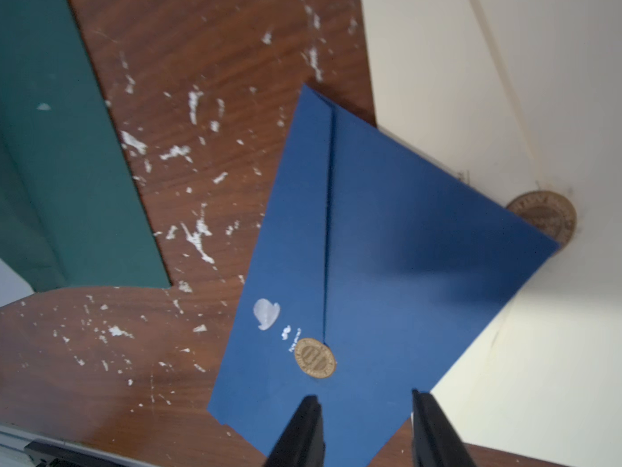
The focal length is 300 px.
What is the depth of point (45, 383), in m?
0.31
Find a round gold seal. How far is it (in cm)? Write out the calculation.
Position in the image: (314, 357)
Edges: (294, 346), (334, 370)
Apparent size = √((334 − 294)² + (370 − 346)²) = 47 px
Real size ≈ 2.5 cm
Distance from the camera = focal length × real size ÷ apparent size = 300 × 2.5 ÷ 47 = 16.0 cm
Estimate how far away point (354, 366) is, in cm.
15.7
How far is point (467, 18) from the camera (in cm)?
10.3
